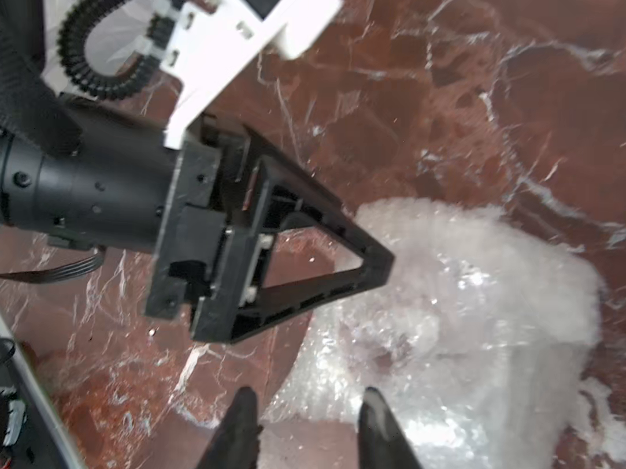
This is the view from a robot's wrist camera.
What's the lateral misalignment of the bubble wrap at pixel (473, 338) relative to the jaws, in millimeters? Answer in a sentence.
To line the gripper up with the bubble wrap, it needs to move 78 millimetres right.
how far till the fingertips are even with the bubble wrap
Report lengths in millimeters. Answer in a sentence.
The along-axis distance from the fingertips to the bubble wrap works out to 71 millimetres.
